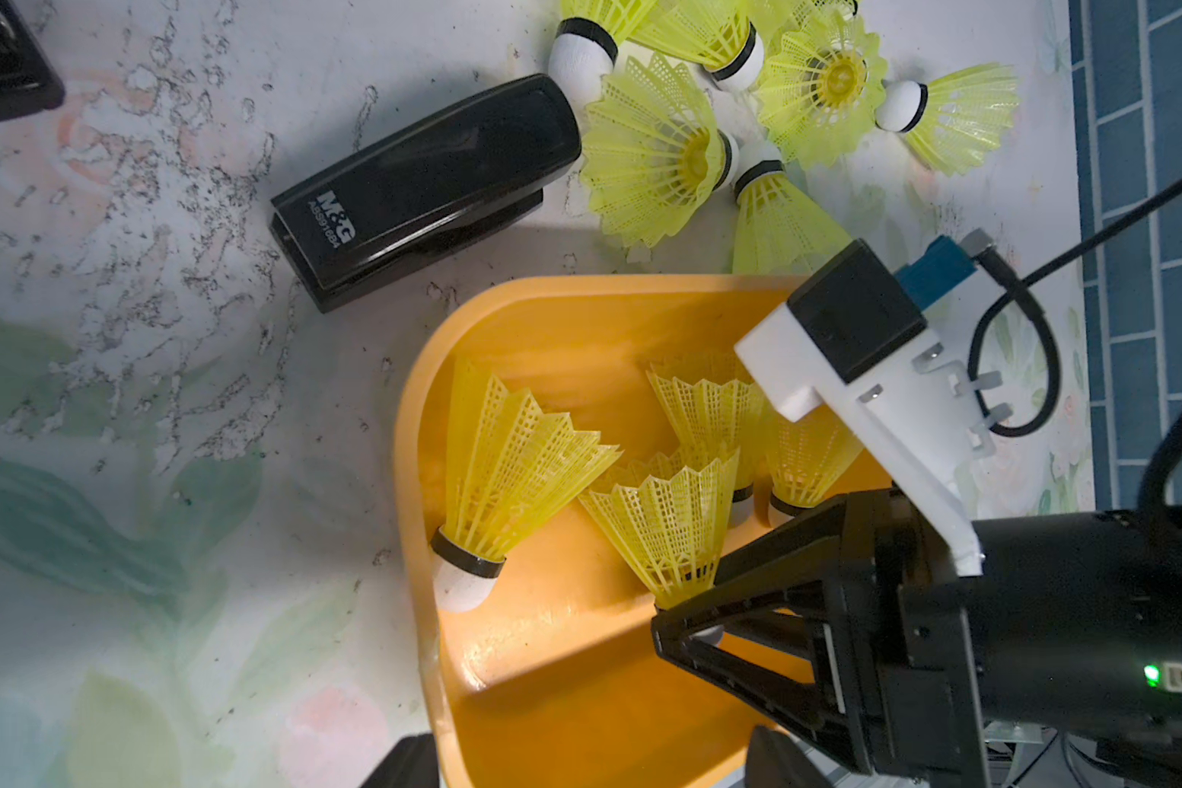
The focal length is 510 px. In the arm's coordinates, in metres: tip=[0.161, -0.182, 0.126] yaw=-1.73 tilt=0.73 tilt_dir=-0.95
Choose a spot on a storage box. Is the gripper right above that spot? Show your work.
Storage box: pixel (558, 784)
Where the gripper would land: (444, 616)
Gap right in the image ≈ 0.034 m
Gap up in the image ≈ -0.053 m
Image right, in the arm's axes = (cos(yaw), sin(yaw)) = (cos(-1.73), sin(-1.73)) = (-0.159, -0.987)
Image up, in the arm's axes = (-sin(yaw), cos(yaw)) = (0.987, -0.159)
Move = gap right · image right + gap up · image up = 0.034 · (-0.159, -0.987) + (-0.053) · (0.987, -0.159) = (-0.058, -0.025) m
Goal = tip + move = (0.161, -0.182) + (-0.058, -0.025) = (0.103, -0.207) m
Length of the move = √((-0.058)² + (-0.025)²) = 0.063 m
Lined up (within 0.02 m)? 0.063 ≥ 0.02, so no
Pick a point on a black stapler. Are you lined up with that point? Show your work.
Black stapler: pixel (430, 184)
Where the gripper would land: (444, 616)
Gap right in the image ≈ -0.008 m
Gap up in the image ≈ 0.130 m
Image right, in the arm's axes = (cos(yaw), sin(yaw)) = (cos(-1.73), sin(-1.73)) = (-0.159, -0.987)
Image up, in the arm's axes = (-sin(yaw), cos(yaw)) = (0.987, -0.159)
Move = gap right · image right + gap up · image up = -0.008 · (-0.159, -0.987) + 0.130 · (0.987, -0.159) = (0.130, -0.013) m
Goal = tip + move = (0.161, -0.182) + (0.130, -0.013) = (0.291, -0.195) m
Length of the move = √(0.130² + (-0.013)²) = 0.131 m
Lined up (within 0.02 m)? 0.131 ≥ 0.02, so no
